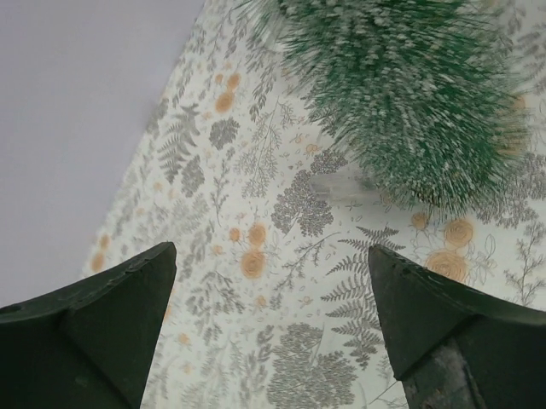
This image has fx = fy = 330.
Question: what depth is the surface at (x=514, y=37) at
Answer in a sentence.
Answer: The depth is 367 millimetres.

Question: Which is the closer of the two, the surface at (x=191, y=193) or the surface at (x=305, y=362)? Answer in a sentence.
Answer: I'd say the surface at (x=305, y=362).

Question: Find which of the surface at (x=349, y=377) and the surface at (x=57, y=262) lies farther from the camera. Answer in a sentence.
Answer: My answer is the surface at (x=57, y=262).

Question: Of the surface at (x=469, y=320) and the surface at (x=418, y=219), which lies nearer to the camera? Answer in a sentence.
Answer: The surface at (x=469, y=320) is in front.

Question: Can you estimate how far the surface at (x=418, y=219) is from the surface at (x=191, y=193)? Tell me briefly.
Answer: Close to 354 millimetres.

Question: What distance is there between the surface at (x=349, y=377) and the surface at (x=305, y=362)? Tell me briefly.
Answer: Best guess: 53 millimetres.

